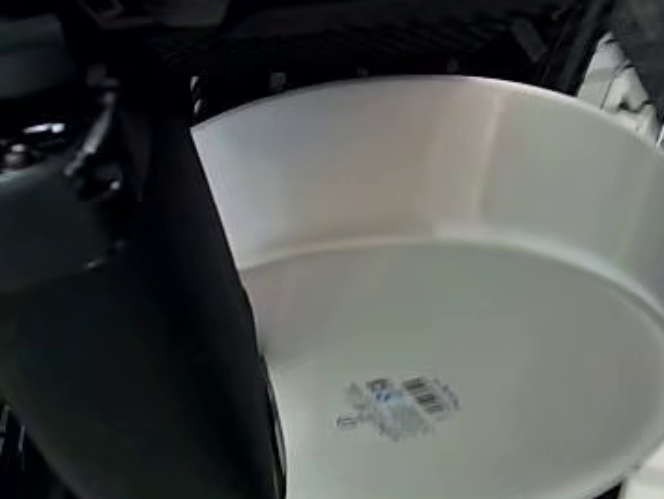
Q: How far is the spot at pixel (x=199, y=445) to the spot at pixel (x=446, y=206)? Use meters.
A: The vector from the spot at pixel (x=199, y=445) to the spot at pixel (x=446, y=206) has a length of 0.060 meters.
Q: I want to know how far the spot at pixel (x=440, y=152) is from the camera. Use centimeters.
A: In camera coordinates, the spot at pixel (x=440, y=152) has a depth of 11.0 centimeters.
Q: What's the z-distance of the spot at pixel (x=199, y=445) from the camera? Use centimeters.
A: From where the picture was taken, the spot at pixel (x=199, y=445) is about 8.0 centimeters away.
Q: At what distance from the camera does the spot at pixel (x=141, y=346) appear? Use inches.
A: Measured from the camera, the spot at pixel (x=141, y=346) is 2.6 inches away.
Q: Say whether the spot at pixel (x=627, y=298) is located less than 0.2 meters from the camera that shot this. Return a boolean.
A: True
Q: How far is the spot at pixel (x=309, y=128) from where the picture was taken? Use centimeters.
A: The distance from the camera to the spot at pixel (x=309, y=128) is 11.3 centimeters.
